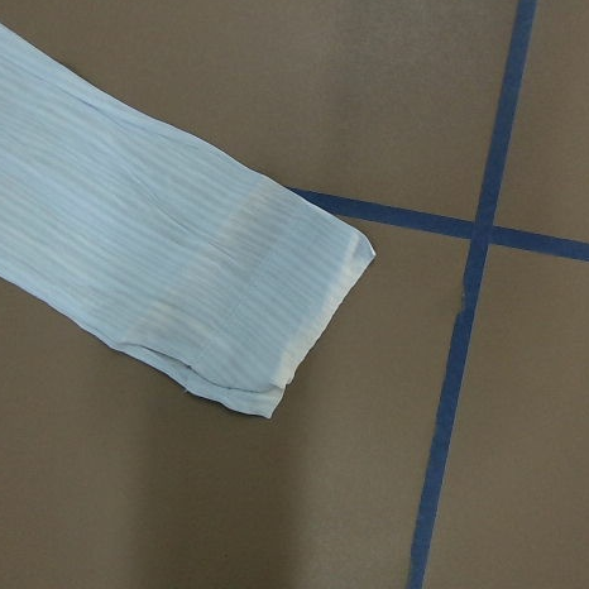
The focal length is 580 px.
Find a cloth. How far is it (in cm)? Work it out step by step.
Location: (201, 269)
Edge pixels: (40, 297), (151, 118)
Span in the image = sqrt((151 - 40)^2 + (297 - 118)^2) = 211 px
True span ≈ 11.6 cm
Distance = focal length * true span / span in the image = 580 * 11.6 / 211 = 31.9 cm
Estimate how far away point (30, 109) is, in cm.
32.4
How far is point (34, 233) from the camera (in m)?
0.32
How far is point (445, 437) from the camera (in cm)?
32.0
